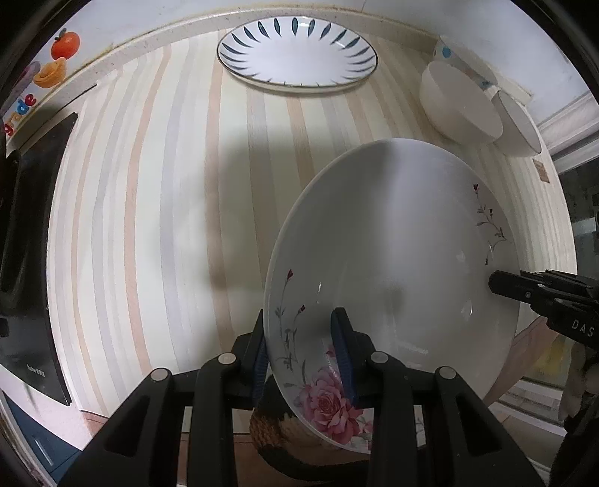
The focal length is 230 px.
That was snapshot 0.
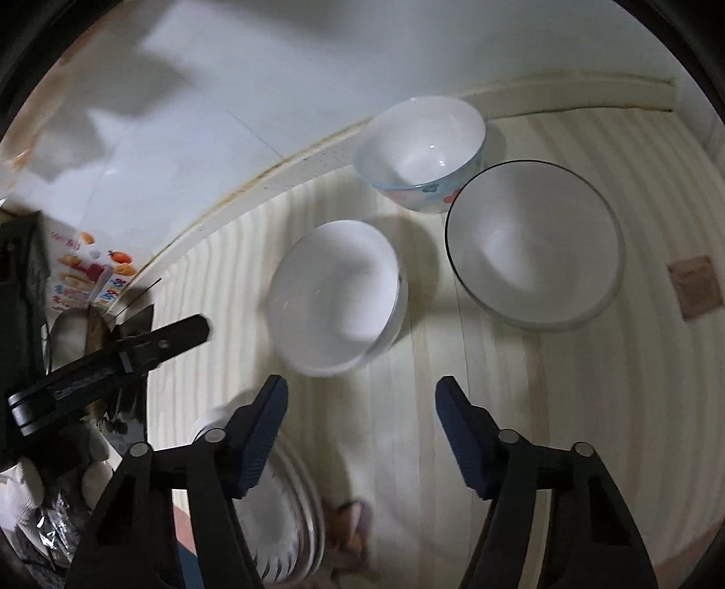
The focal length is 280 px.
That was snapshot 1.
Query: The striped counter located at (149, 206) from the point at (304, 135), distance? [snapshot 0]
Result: Somewhere around 17.0 cm.
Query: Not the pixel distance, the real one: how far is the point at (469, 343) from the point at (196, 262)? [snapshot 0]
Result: Around 24.6 cm, point to point.
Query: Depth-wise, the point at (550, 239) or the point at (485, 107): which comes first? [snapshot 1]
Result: The point at (550, 239), I think.
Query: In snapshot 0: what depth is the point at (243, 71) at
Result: The point at (243, 71) sits about 21.2 cm away.
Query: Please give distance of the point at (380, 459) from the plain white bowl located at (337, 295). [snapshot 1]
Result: Somewhere around 14.8 cm.
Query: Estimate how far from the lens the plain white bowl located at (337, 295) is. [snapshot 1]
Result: Its depth is about 25.7 cm.
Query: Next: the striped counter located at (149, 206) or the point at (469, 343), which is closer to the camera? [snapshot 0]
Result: It looks like the point at (469, 343) is nearer.
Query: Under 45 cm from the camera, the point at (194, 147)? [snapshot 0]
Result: yes
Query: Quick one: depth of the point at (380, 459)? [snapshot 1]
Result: 20.0 cm from the camera.
